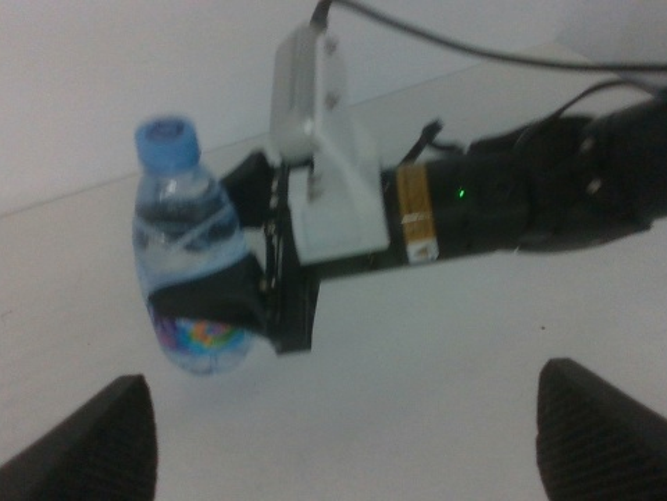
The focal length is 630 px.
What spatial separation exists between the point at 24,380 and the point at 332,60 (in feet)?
1.096

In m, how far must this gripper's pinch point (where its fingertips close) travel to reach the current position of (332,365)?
0.368

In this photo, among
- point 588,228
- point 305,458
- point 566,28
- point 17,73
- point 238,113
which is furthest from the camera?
point 566,28

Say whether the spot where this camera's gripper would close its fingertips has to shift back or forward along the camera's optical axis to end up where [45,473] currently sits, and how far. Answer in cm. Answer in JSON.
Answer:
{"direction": "back", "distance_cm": 3.8}

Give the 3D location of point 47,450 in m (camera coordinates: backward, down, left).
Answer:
(-0.088, 0.028, 0.040)

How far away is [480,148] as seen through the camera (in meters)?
0.343

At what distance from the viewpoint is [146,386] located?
0.115m

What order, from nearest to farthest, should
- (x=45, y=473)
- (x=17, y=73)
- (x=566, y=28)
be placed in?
(x=45, y=473) < (x=17, y=73) < (x=566, y=28)

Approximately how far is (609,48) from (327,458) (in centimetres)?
74.3

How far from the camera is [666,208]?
28.9 centimetres

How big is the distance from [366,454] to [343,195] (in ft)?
0.676

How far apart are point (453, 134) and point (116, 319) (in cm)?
41.9

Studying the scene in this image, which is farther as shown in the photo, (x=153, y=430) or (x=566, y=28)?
(x=566, y=28)

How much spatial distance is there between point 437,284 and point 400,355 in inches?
3.42

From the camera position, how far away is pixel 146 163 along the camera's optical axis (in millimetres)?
335

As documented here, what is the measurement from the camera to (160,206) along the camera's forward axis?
34.2cm

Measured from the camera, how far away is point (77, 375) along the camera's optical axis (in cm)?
47.2

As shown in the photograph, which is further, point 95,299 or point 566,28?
point 566,28

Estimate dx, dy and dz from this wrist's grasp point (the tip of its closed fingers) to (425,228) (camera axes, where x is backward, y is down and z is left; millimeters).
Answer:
(-203, -42, -44)

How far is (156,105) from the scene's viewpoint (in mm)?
593

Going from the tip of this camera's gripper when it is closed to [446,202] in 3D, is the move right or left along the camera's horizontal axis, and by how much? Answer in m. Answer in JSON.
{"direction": "right", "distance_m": 0.054}

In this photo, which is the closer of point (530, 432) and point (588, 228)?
point (588, 228)

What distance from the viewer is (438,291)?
1.782 ft

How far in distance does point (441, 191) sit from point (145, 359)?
282 mm

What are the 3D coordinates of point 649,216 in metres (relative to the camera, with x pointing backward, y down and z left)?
(-0.296, -0.016, -0.148)

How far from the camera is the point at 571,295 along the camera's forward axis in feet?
1.759

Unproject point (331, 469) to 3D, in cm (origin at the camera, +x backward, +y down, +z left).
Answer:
(-42.0, 14.6, 0.1)
